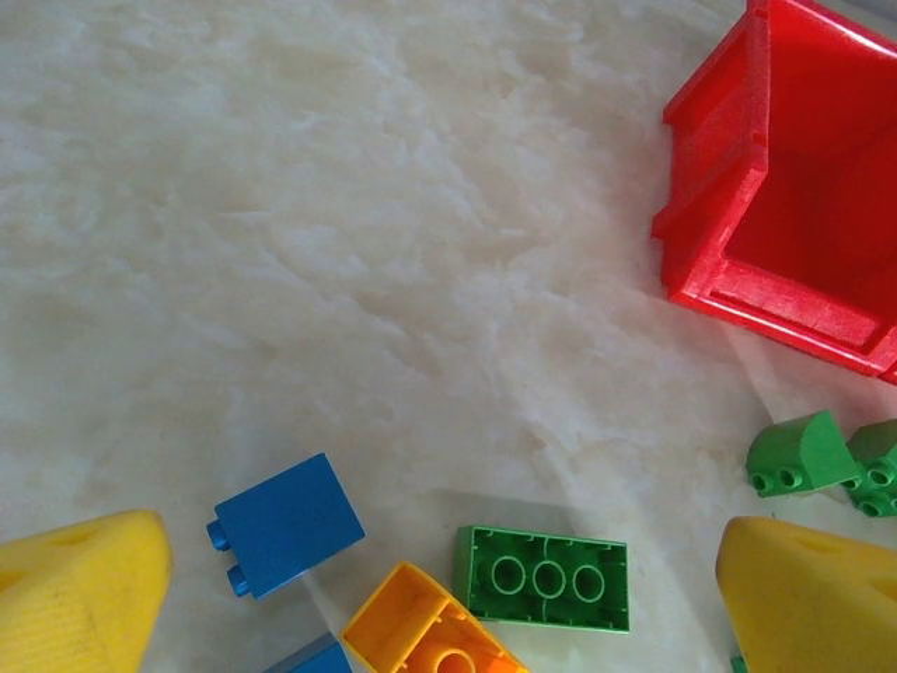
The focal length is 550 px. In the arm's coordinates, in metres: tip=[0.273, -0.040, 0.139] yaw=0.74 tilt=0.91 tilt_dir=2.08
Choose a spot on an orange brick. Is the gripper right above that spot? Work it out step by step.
Orange brick: at (419, 634)
Spot straight below the gripper: (345, 568)
Gap right in the picture ≈ 0.018 m
Gap up in the picture ≈ -0.020 m
Picture right, in the arm's axes = (cos(yaw), sin(yaw)) = (cos(0.74), sin(0.74)) = (0.738, 0.674)
Picture up, in the arm's axes = (-sin(yaw), cos(yaw)) = (-0.674, 0.738)
Move = gap right × picture right + gap up × picture up = 0.018 × (0.738, 0.674) + (-0.020) × (-0.674, 0.738) = (0.027, -0.003) m
Goal = tip + move = (0.273, -0.040) + (0.027, -0.003) = (0.300, -0.043) m
Length of the move = √(0.027² + (-0.003)²) = 0.027 m
Lined up (within 0.02 m)? 0.027 ≥ 0.02, so no
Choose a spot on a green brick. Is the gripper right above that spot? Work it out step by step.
Green brick: at (882, 470)
Spot straight below the gripper: (345, 568)
Gap right in the picture ≈ 0.240 m
Gap up in the picture ≈ 0.043 m
Picture right, in the arm's axes = (cos(yaw), sin(yaw)) = (cos(0.74), sin(0.74)) = (0.738, 0.674)
Picture up, in the arm's axes = (-sin(yaw), cos(yaw)) = (-0.674, 0.738)
Move = gap right × picture right + gap up × picture up = 0.240 × (0.738, 0.674) + 0.043 × (-0.674, 0.738) = (0.148, 0.193) m
Goal = tip + move = (0.273, -0.040) + (0.148, 0.193) = (0.421, 0.153) m
Length of the move = √(0.148² + 0.193²) = 0.243 m
Lined up (within 0.02 m)? 0.243 ≥ 0.02, so no
